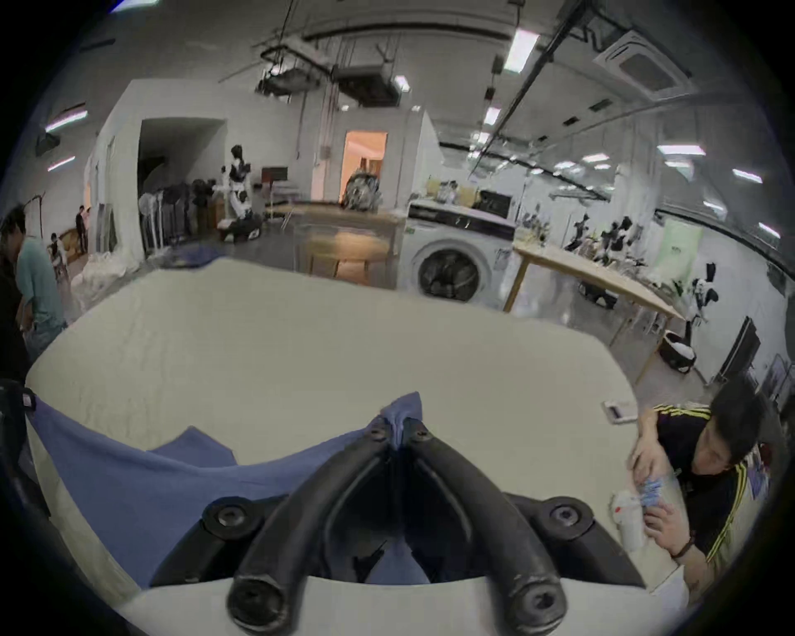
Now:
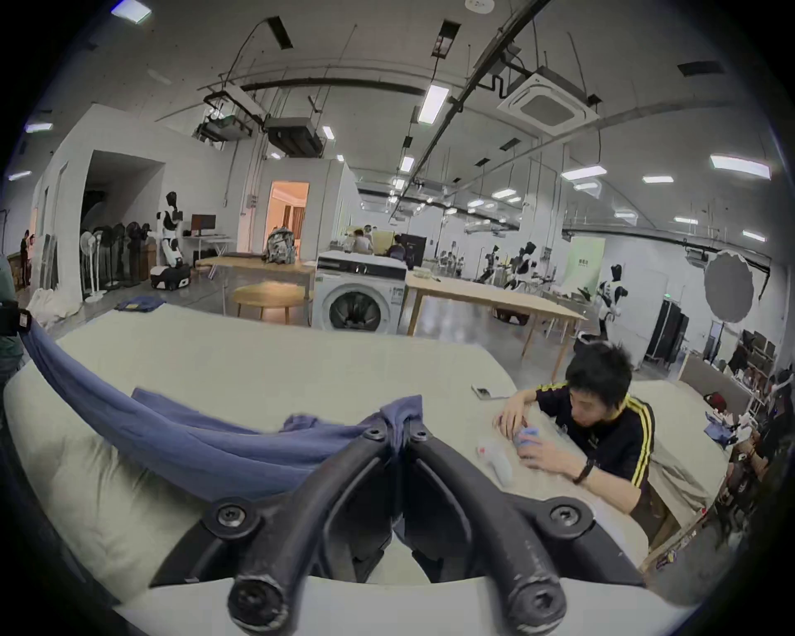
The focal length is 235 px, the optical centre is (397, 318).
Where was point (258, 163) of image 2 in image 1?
[330, 114]
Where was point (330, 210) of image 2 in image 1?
[410, 162]
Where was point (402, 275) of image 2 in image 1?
[509, 234]
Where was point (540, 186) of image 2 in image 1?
[635, 156]
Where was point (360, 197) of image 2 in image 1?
[440, 150]
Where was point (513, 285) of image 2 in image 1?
[605, 261]
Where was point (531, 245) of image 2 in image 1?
[627, 220]
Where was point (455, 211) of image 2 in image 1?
[540, 172]
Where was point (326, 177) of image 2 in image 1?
[404, 127]
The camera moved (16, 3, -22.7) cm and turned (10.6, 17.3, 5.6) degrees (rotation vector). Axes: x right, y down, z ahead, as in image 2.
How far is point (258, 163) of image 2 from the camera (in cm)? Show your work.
Same point in image 1: (330, 114)
Lens distortion: too large to triangulate
Estimated depth ≈ 460.4 cm
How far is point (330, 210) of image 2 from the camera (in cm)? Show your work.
Same point in image 1: (410, 162)
Lens distortion: too large to triangulate
Estimated depth ≈ 563.9 cm
